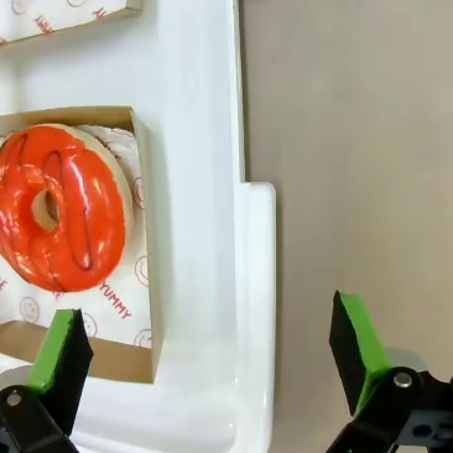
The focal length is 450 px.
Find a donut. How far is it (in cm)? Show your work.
Location: (58, 196)
Opposite edges: (59, 125), (59, 291)
Size in pixels = 291 - 125 = 166 px
Physical size: about 8.8 cm
Depth = focal length * physical size / size in pixels = 450 * 8.8 / 166 = 23.9 cm
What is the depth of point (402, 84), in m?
0.192
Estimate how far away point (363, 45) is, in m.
0.197
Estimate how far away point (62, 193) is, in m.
0.217
